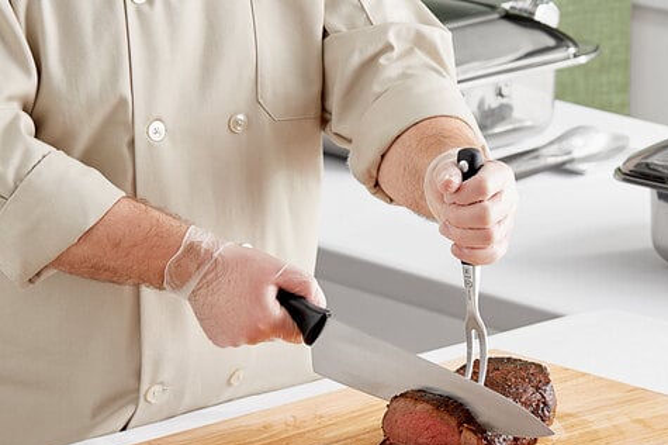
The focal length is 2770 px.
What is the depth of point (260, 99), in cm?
303.2
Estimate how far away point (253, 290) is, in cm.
267.6
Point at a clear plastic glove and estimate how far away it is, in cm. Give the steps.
Location: (236, 289)
Edges: (170, 259), (324, 304)
Size in pixels = √((324 - 170)² + (304 - 259)²) = 160 px
Physical size ≈ 15.6 cm
Depth = focal length × physical size / size in pixels = 2770 × 15.6 / 160 = 270.1 cm
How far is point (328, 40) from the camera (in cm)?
306.8
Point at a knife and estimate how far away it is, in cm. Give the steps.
Location: (397, 371)
Edges: (276, 297), (551, 433)
Size in pixels = √((551 - 276)² + (433 - 297)²) = 307 px
Physical size ≈ 29.4 cm
Depth = focal length × physical size / size in pixels = 2770 × 29.4 / 307 = 265.3 cm
